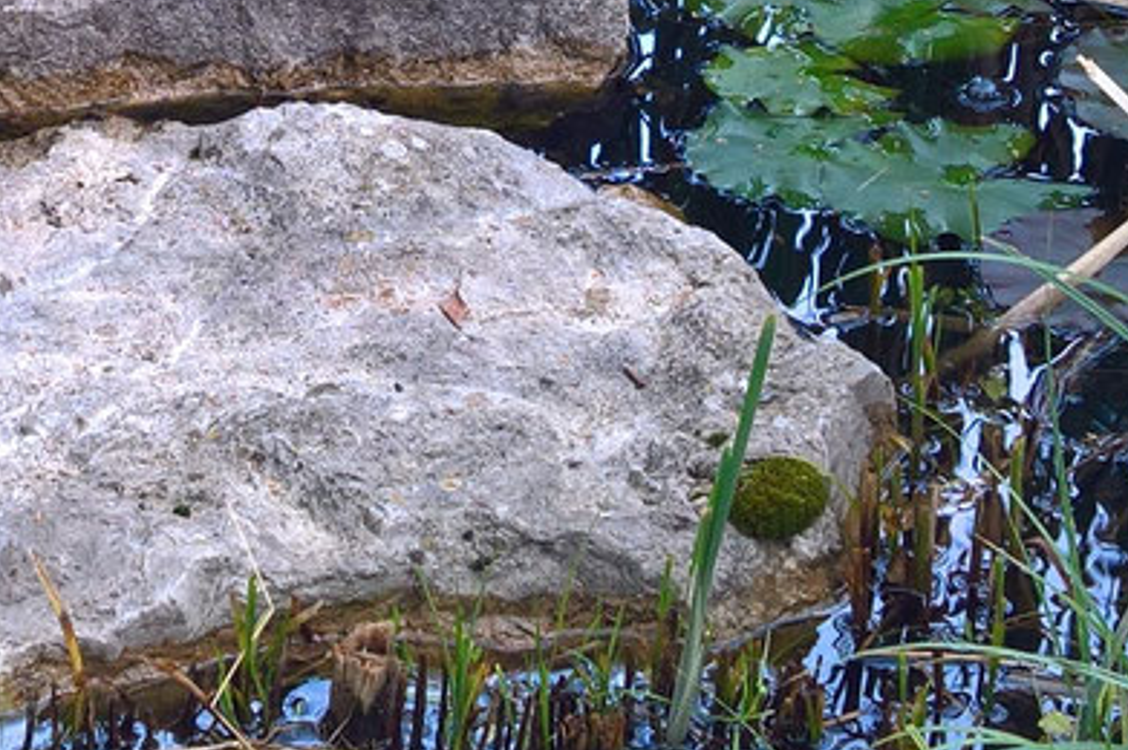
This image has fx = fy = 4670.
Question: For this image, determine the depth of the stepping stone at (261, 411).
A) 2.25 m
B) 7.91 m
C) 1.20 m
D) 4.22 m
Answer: A

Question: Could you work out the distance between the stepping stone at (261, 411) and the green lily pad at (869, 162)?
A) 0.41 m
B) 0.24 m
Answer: A

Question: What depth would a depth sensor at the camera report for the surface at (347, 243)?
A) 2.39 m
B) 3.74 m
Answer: A

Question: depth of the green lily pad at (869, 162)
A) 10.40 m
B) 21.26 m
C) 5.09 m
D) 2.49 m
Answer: D

